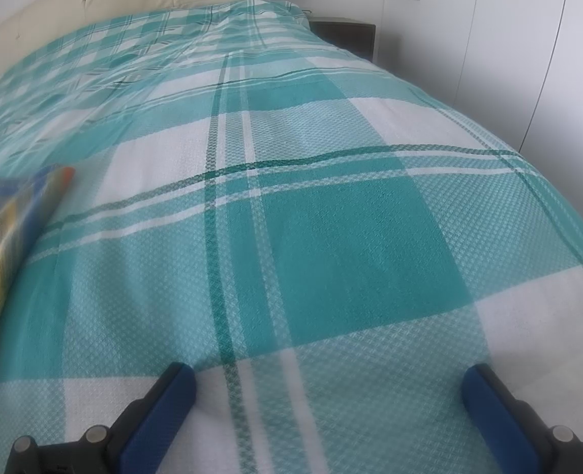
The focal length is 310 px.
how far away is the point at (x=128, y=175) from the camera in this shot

0.170 metres.

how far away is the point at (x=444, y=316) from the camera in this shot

0.094 metres.

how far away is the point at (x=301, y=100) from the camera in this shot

0.219 metres.

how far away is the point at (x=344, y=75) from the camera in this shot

0.265 metres.

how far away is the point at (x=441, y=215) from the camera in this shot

0.126 metres.

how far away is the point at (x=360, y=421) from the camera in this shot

0.074 metres.

